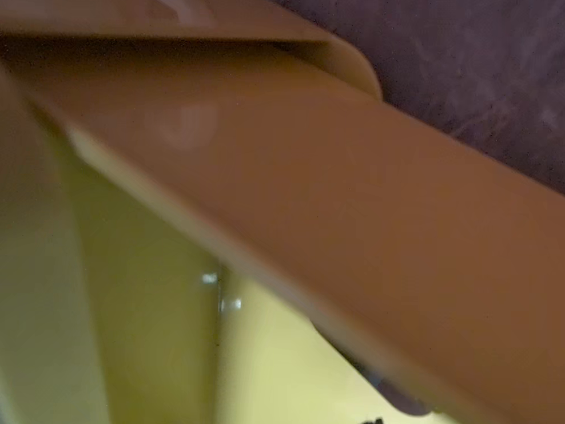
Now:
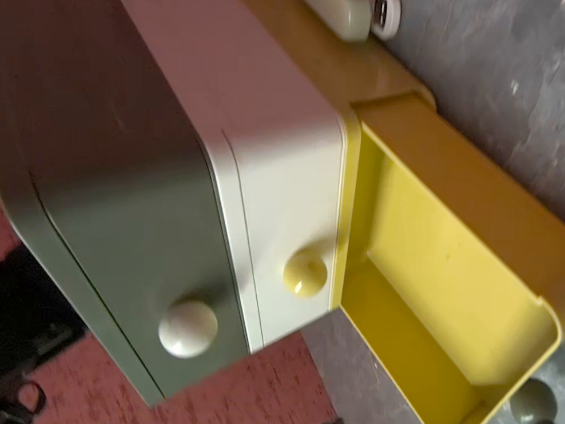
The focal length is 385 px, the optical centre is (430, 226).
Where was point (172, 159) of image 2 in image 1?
out of view
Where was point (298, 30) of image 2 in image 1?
out of view
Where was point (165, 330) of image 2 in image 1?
out of view
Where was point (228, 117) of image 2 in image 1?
out of view
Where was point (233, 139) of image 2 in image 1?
out of view
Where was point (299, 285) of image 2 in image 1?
out of view
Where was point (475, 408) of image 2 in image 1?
out of view
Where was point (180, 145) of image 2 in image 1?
out of view
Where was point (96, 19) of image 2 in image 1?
out of view
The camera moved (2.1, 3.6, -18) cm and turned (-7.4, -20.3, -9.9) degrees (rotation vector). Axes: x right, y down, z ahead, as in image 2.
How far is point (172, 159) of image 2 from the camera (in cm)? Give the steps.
Same point in image 1: out of view, so can't triangulate
Depth: about 17.4 cm
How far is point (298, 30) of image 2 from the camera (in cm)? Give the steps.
Same point in image 1: out of view, so can't triangulate
Depth: about 27.0 cm
